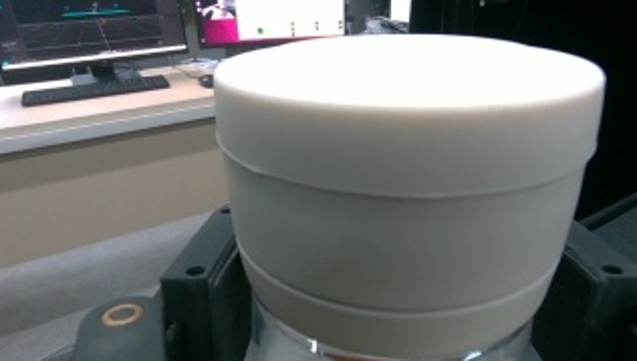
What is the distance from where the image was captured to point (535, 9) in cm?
111.7

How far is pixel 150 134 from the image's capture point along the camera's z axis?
1.361 metres

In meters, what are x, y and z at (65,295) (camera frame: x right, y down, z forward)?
(-0.925, 0.424, 1.653)

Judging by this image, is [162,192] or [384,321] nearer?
[384,321]

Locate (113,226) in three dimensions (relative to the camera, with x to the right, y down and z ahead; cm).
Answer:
(-64.0, 14.8, 141.8)

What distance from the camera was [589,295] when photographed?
2.85 inches

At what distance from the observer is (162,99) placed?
141.7cm

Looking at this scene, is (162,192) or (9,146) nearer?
(9,146)

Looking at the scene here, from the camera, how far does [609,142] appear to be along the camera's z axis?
1.015 metres

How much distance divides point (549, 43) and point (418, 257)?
1.251 m

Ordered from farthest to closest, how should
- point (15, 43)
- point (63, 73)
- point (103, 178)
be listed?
point (63, 73)
point (15, 43)
point (103, 178)

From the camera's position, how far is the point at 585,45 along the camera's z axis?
3.345ft

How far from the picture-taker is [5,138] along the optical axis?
120.1cm

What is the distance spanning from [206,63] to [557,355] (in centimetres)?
184.3

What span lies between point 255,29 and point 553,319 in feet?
5.891

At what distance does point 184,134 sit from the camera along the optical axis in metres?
1.414

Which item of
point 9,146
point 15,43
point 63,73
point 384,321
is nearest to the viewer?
point 384,321

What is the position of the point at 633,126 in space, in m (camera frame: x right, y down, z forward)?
(0.728, -0.126, 0.960)

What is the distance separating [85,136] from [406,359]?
1.390 m

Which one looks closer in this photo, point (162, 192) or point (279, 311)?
point (279, 311)

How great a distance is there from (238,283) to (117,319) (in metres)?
0.022

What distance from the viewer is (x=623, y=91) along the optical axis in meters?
0.964

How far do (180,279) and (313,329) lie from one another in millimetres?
25
